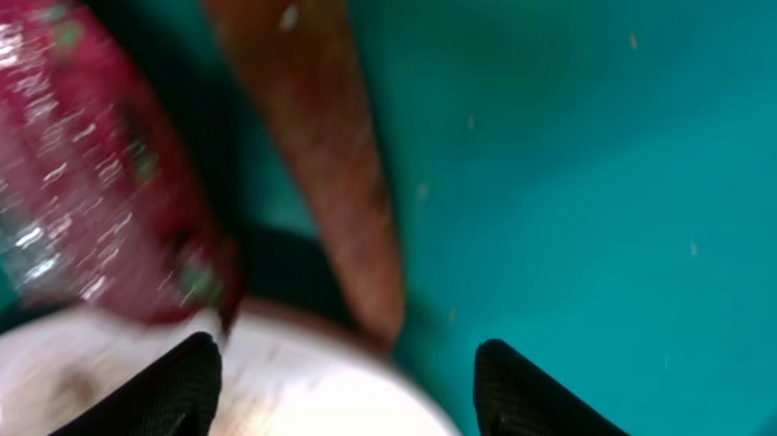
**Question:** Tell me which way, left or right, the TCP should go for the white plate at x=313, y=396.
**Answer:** Should be left.

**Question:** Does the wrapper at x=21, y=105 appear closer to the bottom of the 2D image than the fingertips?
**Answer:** No.

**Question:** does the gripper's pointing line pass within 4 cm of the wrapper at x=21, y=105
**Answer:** No

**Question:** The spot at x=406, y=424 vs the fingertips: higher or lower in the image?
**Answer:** The spot at x=406, y=424 is lower in the image.

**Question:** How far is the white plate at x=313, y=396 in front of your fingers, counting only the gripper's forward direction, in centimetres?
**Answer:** Still 3.5 cm.

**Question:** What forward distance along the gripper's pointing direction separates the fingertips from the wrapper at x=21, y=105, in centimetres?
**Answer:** 1.5 cm or so.

